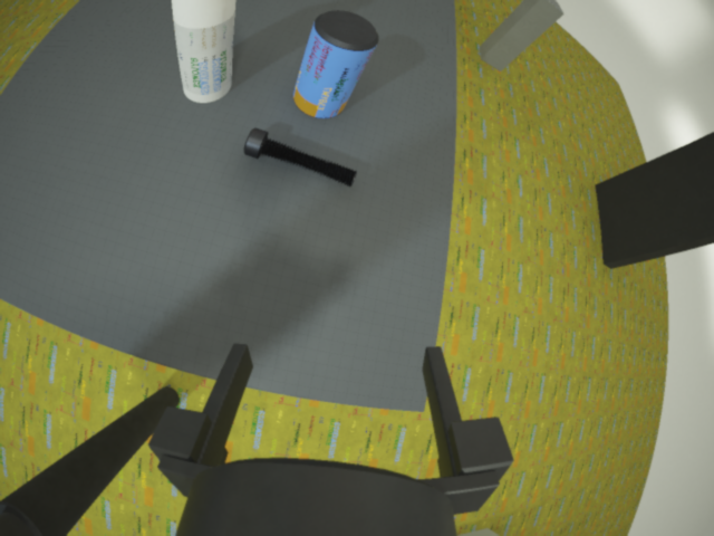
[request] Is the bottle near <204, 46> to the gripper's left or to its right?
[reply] left
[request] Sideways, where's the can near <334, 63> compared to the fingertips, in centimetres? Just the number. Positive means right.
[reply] -1.5
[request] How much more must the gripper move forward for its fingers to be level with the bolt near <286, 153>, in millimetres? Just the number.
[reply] 218
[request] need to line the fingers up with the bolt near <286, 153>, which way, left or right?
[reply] left
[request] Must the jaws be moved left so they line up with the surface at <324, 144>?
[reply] Yep
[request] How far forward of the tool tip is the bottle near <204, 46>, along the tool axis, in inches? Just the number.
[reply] 7.4
